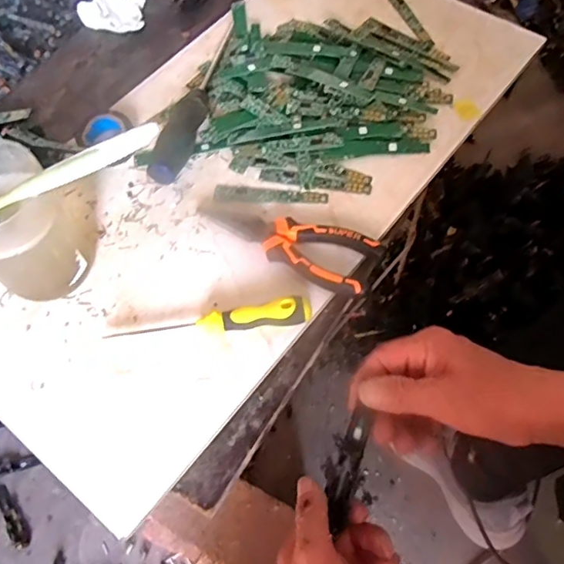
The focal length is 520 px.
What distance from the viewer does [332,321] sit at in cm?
40.8

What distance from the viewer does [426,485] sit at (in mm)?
739

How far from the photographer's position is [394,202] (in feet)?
1.469

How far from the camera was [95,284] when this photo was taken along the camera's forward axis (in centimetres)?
41.9

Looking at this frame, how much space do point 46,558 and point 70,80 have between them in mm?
632

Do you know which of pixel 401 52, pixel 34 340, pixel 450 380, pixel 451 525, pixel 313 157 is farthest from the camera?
pixel 451 525

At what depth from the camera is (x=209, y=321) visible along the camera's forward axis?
38.0 centimetres

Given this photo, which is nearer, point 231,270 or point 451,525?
point 231,270

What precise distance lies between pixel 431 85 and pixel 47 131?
14.54 inches

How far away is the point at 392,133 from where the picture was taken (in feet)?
1.561

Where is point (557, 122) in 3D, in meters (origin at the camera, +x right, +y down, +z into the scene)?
(0.526, -0.302, 0.992)

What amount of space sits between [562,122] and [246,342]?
0.898m

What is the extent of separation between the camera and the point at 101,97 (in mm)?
537

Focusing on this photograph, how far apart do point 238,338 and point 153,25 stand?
15.18 inches

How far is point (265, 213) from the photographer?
0.443 m

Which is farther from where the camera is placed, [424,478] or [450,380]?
[424,478]

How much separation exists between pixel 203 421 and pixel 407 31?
440 mm

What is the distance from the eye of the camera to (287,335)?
0.391 meters

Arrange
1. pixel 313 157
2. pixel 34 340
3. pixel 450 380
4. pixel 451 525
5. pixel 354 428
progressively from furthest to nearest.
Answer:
pixel 451 525 > pixel 313 157 > pixel 34 340 > pixel 354 428 > pixel 450 380

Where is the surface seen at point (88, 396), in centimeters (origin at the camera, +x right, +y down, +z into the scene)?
(-13.9, 8.3, 37.2)

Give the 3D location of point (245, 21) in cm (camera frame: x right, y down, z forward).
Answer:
(-3.8, -26.9, 55.2)

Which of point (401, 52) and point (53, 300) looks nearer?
point (53, 300)

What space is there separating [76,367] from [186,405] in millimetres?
88
